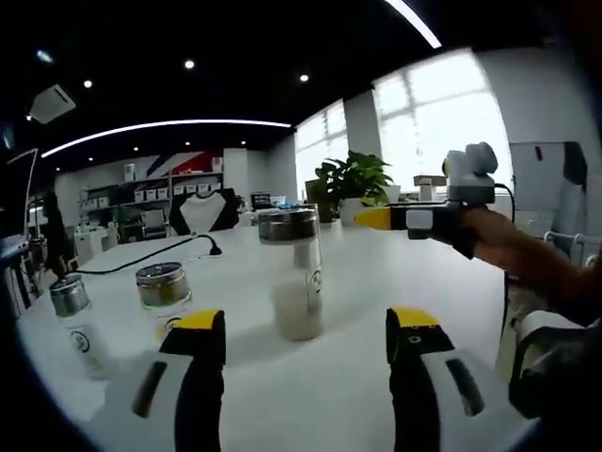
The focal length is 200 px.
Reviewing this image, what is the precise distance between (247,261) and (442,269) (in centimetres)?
41.5

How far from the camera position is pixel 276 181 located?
5.143 m

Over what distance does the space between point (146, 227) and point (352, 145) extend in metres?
4.224

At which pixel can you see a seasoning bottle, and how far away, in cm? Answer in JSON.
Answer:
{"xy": [293, 273], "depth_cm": 16.1}

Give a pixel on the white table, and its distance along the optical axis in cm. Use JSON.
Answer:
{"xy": [348, 282], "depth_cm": 29.8}

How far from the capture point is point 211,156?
14.861 feet

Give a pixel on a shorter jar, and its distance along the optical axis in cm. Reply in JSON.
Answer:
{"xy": [162, 290], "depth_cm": 10.6}

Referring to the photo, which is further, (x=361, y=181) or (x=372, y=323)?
(x=361, y=181)

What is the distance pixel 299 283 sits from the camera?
162mm

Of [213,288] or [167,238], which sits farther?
[167,238]

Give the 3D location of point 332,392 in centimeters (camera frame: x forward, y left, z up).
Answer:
(10.2, -1.8, -11.8)

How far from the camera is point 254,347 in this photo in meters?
0.156

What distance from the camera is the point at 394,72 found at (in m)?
1.948

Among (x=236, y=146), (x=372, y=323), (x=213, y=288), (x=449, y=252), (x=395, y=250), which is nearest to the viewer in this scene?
(x=372, y=323)

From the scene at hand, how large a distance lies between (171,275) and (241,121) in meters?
3.933

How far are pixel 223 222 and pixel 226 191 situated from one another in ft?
0.681

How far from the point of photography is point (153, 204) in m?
3.774

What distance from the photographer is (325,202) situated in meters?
1.076

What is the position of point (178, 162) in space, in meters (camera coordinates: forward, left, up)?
(4.109, 3.313, 1.595)

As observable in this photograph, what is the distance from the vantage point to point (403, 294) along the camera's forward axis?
236 mm
